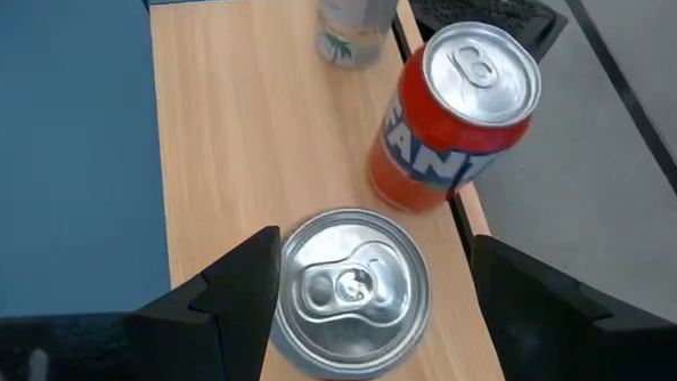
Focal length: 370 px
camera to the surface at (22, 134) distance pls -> 30 cm
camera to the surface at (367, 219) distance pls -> 16 cm
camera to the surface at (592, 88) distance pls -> 137 cm
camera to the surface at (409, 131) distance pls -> 17 cm
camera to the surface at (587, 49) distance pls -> 144 cm
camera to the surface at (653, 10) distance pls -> 156 cm
